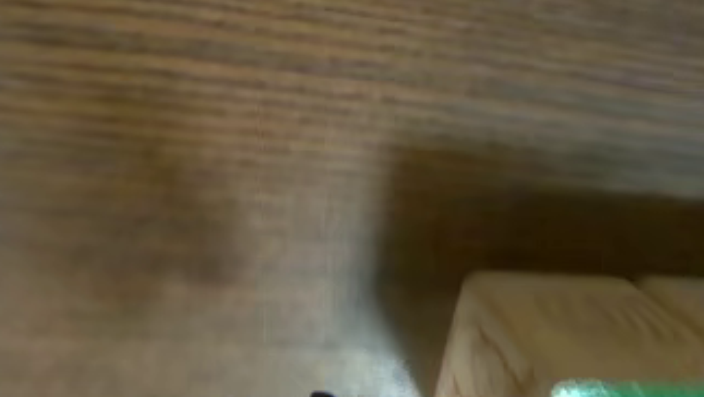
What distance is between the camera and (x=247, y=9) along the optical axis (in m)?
0.105

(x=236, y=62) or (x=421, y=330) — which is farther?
(x=421, y=330)

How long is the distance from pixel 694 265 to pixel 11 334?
123mm

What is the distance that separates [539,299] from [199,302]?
0.056 metres

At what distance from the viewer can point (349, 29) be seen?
0.362 ft

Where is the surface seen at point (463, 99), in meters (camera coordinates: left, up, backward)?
(-0.018, 0.016, -0.119)

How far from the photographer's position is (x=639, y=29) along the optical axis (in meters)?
0.122

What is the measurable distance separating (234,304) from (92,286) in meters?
0.024

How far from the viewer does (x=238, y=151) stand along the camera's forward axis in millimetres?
112

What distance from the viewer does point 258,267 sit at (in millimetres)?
120

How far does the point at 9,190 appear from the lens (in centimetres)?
10.5

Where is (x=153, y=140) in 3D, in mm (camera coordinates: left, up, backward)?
(31, 9, -108)

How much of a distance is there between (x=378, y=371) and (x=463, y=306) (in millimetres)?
20

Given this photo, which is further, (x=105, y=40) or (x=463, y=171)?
(x=463, y=171)

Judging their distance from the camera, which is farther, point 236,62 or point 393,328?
point 393,328

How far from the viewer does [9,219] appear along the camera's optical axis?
0.349 ft

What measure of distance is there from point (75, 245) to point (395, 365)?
0.062 m

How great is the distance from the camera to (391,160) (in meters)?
0.119

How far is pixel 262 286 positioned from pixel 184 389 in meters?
0.024

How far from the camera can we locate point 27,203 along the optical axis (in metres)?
0.106

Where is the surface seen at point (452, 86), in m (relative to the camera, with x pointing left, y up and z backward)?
(-0.016, 0.018, -0.117)
